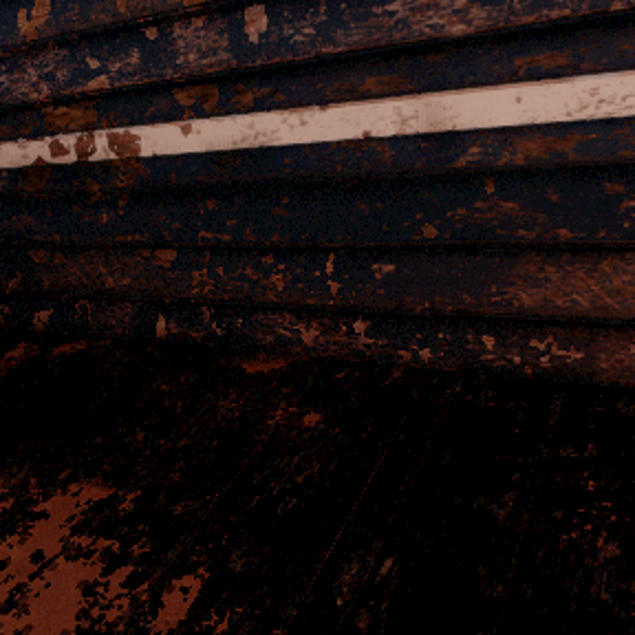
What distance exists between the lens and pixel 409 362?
2270mm

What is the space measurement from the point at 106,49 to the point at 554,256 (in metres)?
1.70

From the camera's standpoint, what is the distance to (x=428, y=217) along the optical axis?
6.91ft

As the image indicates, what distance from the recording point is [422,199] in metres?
2.11

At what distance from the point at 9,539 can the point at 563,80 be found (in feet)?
6.20

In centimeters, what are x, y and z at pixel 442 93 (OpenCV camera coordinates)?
(34, -63, 198)

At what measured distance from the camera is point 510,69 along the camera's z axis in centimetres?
190

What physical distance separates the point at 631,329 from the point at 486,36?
2.87 ft

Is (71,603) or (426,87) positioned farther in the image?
(426,87)

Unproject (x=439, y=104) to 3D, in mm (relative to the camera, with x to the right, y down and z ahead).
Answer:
(337, -600, 1988)

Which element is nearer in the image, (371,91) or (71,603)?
(71,603)

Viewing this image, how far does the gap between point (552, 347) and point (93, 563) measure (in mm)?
1366

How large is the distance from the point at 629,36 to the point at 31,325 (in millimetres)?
2526

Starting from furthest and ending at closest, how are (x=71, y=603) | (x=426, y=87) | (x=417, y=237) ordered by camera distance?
(x=417, y=237) → (x=426, y=87) → (x=71, y=603)

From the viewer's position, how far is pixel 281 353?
249 cm

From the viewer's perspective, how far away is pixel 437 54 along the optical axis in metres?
1.98

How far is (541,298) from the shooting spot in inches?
79.8

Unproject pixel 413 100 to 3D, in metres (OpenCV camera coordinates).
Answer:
(0.27, -0.62, 2.02)

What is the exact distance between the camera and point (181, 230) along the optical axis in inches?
99.8

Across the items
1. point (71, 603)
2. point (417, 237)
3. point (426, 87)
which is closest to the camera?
point (71, 603)

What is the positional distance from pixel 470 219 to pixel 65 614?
147 cm

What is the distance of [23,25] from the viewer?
8.59 feet
